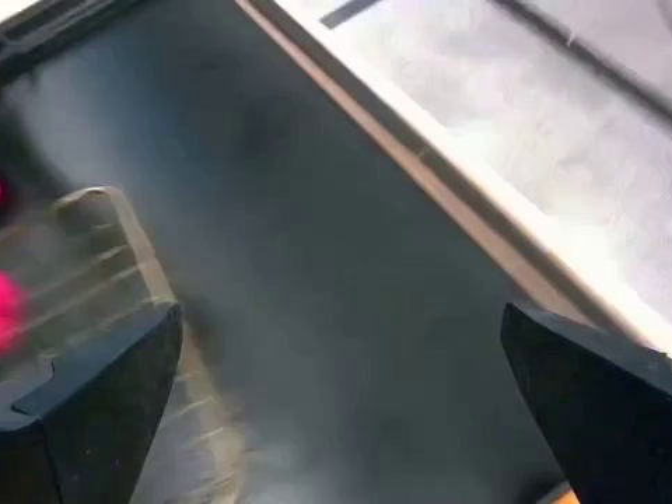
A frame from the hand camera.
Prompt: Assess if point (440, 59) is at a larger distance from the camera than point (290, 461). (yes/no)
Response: yes

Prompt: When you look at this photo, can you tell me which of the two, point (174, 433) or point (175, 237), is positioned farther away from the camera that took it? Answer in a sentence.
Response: The farther one is point (175, 237).

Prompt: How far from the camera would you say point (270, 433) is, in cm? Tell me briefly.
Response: 34.7 cm or so.

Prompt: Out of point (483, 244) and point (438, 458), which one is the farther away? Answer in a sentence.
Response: Point (483, 244) is deeper.

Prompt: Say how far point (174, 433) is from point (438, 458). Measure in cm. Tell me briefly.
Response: roughly 20.2 cm

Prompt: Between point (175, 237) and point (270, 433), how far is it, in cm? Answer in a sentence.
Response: I get 19.7 cm.

